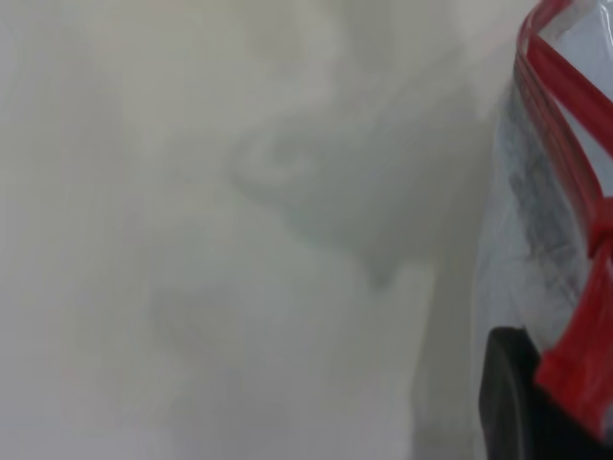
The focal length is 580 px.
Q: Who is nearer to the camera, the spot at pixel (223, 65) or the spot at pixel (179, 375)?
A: the spot at pixel (179, 375)
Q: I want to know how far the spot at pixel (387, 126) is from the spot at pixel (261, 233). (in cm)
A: approx. 9.0 cm
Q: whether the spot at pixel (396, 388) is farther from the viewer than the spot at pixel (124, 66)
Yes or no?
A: no
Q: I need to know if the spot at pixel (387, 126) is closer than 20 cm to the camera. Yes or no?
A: no
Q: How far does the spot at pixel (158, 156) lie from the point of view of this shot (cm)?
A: approx. 33.0 cm
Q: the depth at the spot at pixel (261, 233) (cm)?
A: approx. 30.2 cm
